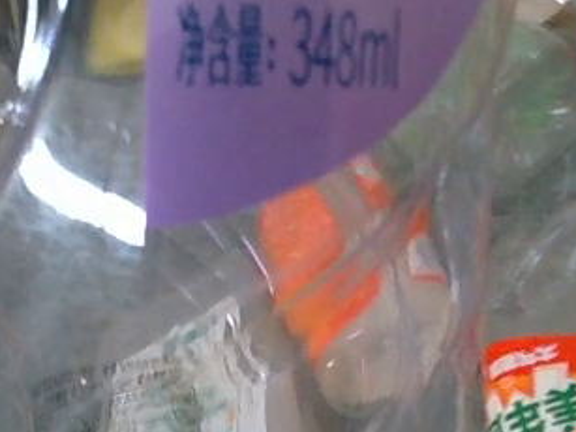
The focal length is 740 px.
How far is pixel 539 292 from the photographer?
8.85 inches

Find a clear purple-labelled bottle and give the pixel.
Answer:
[196,149]

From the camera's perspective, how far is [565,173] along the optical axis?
0.30 meters

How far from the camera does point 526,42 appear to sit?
0.28 meters

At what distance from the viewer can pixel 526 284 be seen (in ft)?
0.75

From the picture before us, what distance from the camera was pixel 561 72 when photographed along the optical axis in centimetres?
28.2

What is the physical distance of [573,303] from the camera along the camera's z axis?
21.8cm

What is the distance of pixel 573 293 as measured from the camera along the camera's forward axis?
22.0 centimetres
